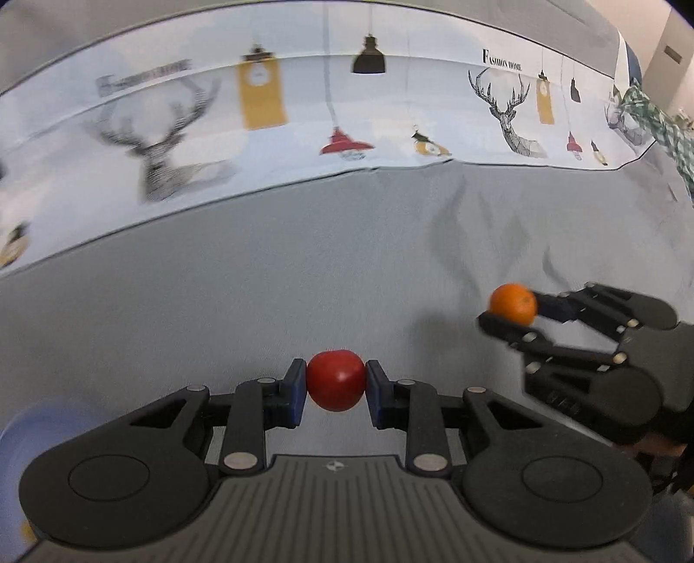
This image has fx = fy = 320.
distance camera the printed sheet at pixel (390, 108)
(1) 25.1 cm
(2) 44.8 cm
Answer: 2
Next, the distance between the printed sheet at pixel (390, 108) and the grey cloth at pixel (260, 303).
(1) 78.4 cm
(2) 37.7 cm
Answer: 2
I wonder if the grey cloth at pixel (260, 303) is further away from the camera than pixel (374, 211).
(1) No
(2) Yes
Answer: 1
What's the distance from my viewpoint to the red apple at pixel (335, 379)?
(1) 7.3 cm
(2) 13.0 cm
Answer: 2
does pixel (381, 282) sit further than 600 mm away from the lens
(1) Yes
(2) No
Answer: 2
